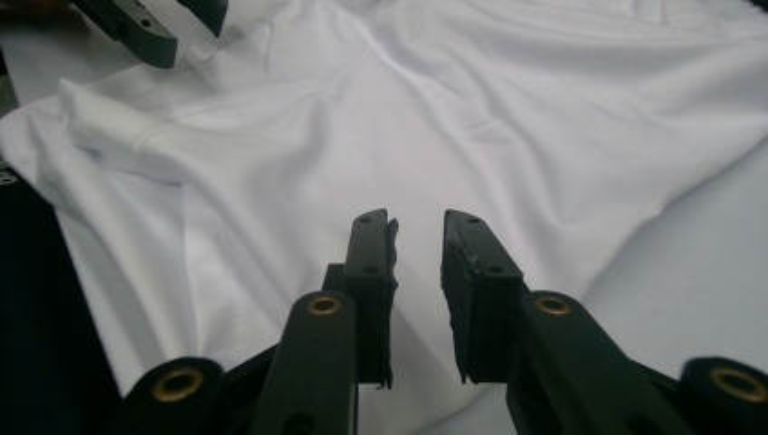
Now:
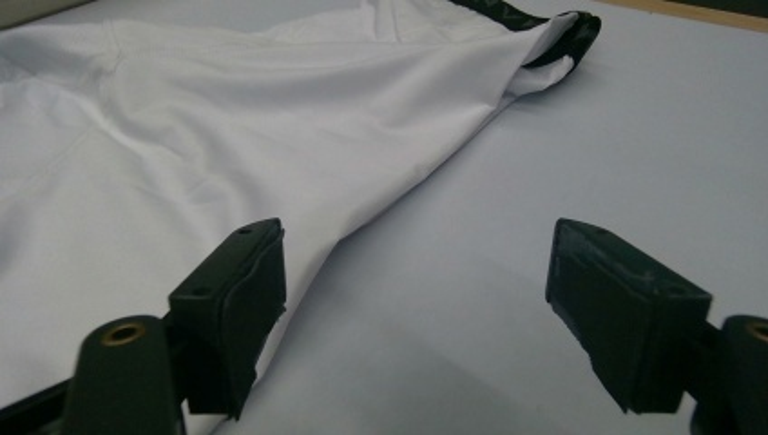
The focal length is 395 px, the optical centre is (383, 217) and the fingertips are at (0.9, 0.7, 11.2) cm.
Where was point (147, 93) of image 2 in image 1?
[423, 25]
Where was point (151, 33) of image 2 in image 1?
out of view
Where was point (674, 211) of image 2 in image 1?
out of view
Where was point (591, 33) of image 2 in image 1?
out of view
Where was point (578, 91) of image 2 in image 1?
out of view
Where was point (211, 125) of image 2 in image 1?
[477, 70]
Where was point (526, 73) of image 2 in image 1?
out of view
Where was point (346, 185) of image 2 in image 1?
[625, 164]
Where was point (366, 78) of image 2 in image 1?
[642, 60]
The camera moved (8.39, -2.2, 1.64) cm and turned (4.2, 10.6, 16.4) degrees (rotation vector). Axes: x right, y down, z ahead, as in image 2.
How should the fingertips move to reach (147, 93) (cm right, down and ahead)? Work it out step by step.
In image 1: (423, 25)
Lens distortion: small
With the camera's turn undone = (423, 25) rotated by (-4.2, -10.6, -16.4) degrees = (300, 64)
Parallax in x = 300 − 147 = 153 px
Pixels from centre = 300 − 383 = -83 px
Depth = (focal length × move right − pixels from centre × move ahead) ÷ parallax = (395 × 8.39 − (-83) × 1.64) ÷ 153 = (3314.05 − (-136.12)) ÷ 153 = 3450.17 ÷ 153 = 22.6 cm
Right of the camera ≈ -13.7 cm
Down from the camera ≈ -7.1 cm
Offset = (right, down, depth) − fingertips = (-13.7, -7.1, 22.6) − (0.9, 0.7, 11.2) = (-14.6, -7.8, 11.4) cm
Between the fingers? no
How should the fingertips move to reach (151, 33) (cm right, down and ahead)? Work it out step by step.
In image 1: out of view, so can't triangulate
Depth ≈ 23.2 cm
Right of the camera ≈ -13.8 cm
Down from the camera ≈ -10.9 cm
Offset = (right, down, depth) − fingertips = (-13.8, -10.9, 23.2) − (0.9, 0.7, 11.2) = (-14.7, -11.6, 12.0) cm
Between the fingers? no
